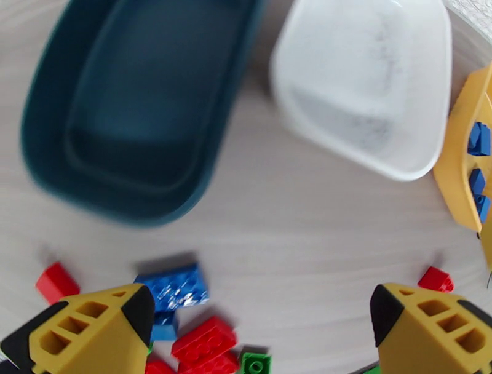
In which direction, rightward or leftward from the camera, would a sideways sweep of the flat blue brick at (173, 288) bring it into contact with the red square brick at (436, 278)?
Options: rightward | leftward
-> rightward
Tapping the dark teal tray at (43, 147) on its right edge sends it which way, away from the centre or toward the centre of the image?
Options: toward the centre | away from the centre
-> away from the centre
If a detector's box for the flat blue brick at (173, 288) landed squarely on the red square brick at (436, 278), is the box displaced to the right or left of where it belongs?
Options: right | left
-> right
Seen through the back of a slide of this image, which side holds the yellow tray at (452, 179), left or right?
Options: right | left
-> left
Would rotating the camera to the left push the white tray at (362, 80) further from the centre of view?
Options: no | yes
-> yes
